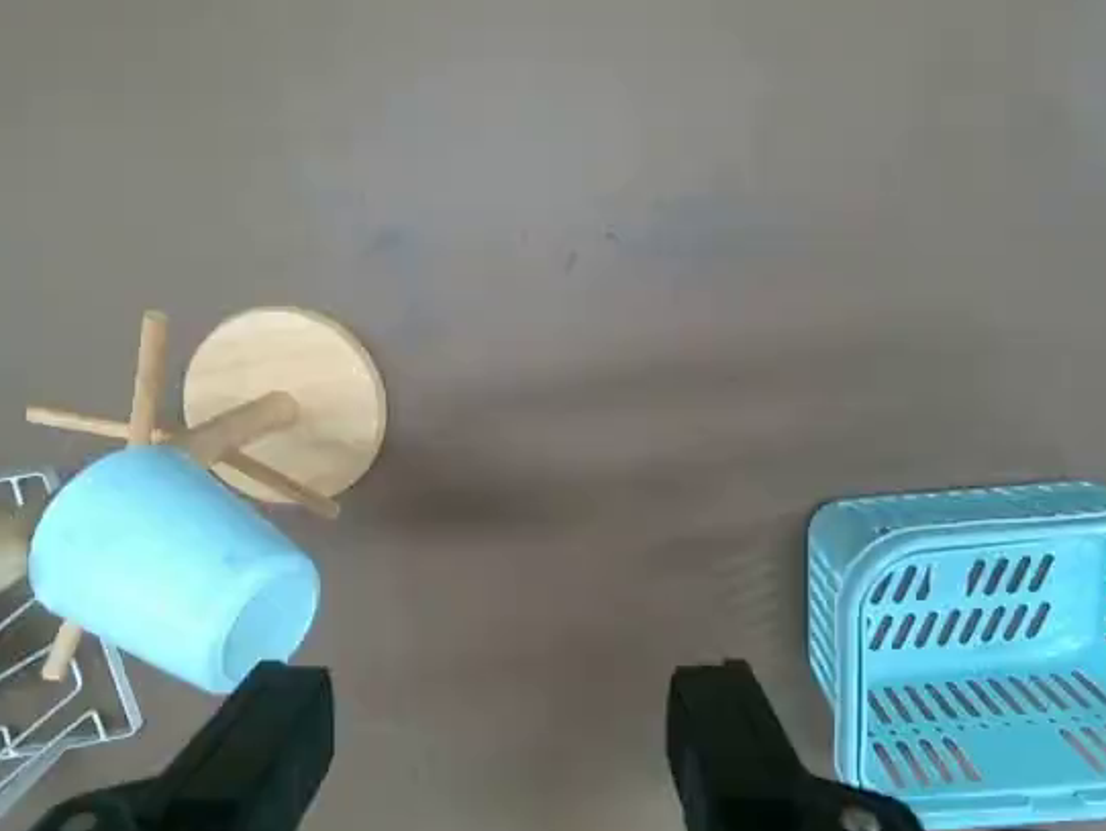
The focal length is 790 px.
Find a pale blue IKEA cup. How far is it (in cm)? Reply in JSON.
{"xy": [152, 558], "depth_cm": 27.7}
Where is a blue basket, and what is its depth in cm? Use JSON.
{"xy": [1004, 636], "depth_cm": 63.8}
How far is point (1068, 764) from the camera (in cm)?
53.9
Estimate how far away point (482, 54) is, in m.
0.550
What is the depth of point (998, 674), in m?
0.631
